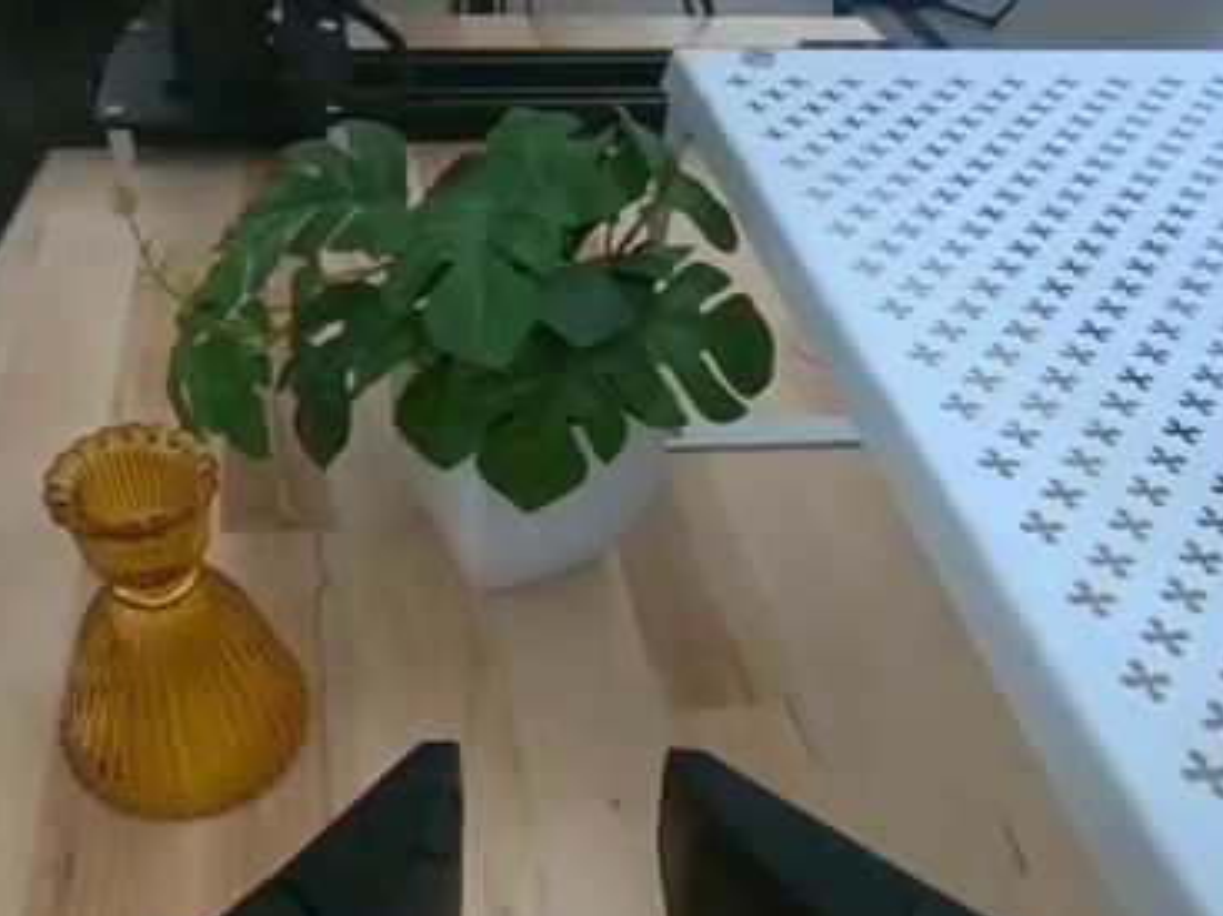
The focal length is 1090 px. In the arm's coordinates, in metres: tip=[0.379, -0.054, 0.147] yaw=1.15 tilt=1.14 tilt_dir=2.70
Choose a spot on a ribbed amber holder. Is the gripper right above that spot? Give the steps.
Ribbed amber holder: pixel (188, 697)
Going straight down, the gripper lands: below the picture
Error right in the picture ≈ -0.076 m
Error up in the picture ≈ 0.117 m
Picture right, in the arm's axes = (cos(yaw), sin(yaw)) = (cos(1.15), sin(1.15)) = (0.408, 0.913)
Picture up, in the arm's axes = (-sin(yaw), cos(yaw)) = (-0.913, 0.408)
Move = error right × picture right + error up × picture up = -0.076 × (0.408, 0.913) + 0.117 × (-0.913, 0.408) = (-0.138, -0.022) m
Goal = tip + move = (0.379, -0.054) + (-0.138, -0.022) = (0.241, -0.076) m
Distance to move = √((-0.138)² + (-0.022)²) = 0.140 m
Lined up (within 0.02 m)? 0.140 ≥ 0.02, so no
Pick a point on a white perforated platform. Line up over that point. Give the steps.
White perforated platform: pixel (1114, 251)
Going straight down, the gripper lands: below the picture
Error right in the picture ≈ 0.135 m
Error up in the picture ≈ 0.160 m
Picture right, in the arm's axes = (cos(yaw), sin(yaw)) = (cos(1.15), sin(1.15)) = (0.408, 0.913)
Picture up, in the arm's axes = (-sin(yaw), cos(yaw)) = (-0.913, 0.408)
Move = error right × picture right + error up × picture up = 0.135 × (0.408, 0.913) + 0.160 × (-0.913, 0.408) = (-0.091, 0.189) m
Goal = tip + move = (0.379, -0.054) + (-0.091, 0.189) = (0.288, 0.135) m
Distance to move = √((-0.091)² + 0.189²) = 0.210 m
Lined up before moving (within 0.02 m)? 0.210 ≥ 0.02, so no
